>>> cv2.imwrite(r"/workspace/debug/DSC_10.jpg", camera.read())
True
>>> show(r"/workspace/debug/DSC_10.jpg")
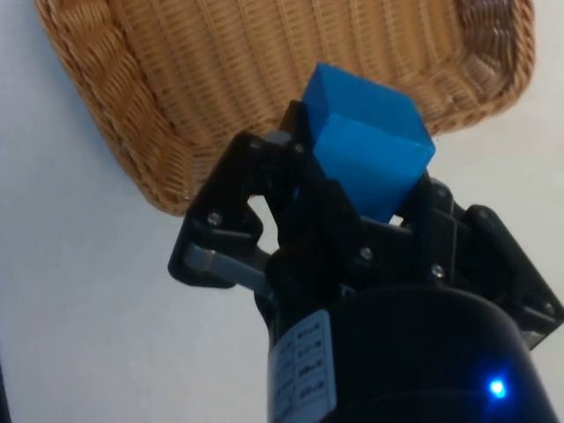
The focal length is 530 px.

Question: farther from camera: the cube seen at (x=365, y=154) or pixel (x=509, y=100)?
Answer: pixel (x=509, y=100)

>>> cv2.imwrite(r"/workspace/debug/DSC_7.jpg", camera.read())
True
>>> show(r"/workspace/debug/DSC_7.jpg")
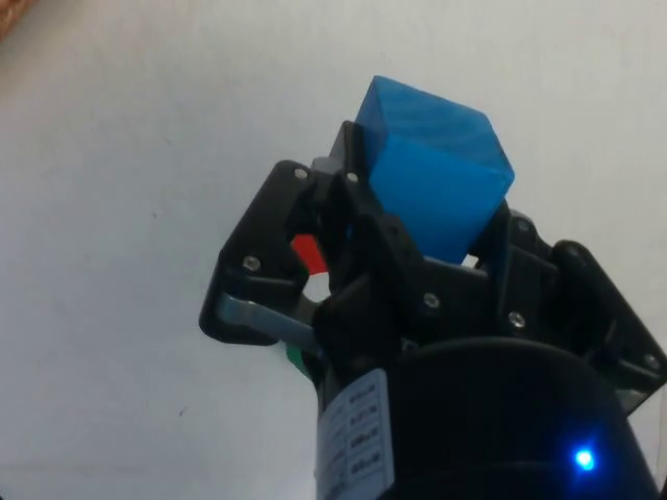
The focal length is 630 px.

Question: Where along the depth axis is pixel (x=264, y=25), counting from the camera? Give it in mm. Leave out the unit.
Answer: 457

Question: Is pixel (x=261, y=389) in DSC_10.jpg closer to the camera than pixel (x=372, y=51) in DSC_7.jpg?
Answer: No.

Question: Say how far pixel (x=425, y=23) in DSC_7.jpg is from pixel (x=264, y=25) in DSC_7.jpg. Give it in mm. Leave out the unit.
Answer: 119

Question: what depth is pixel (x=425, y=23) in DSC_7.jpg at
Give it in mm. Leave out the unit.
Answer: 473

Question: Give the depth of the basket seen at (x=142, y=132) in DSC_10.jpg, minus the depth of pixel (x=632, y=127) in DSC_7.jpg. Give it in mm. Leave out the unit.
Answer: -168

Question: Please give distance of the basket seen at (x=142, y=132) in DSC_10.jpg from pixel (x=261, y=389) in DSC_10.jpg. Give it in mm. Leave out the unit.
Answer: 337

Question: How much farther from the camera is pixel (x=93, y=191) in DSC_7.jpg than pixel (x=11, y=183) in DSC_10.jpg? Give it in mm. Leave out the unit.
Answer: 73

